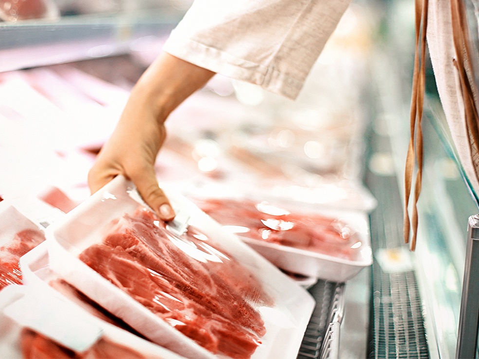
Along the camera's viewing axis, the packaged meat tray at (298, 235) is 732 mm out.
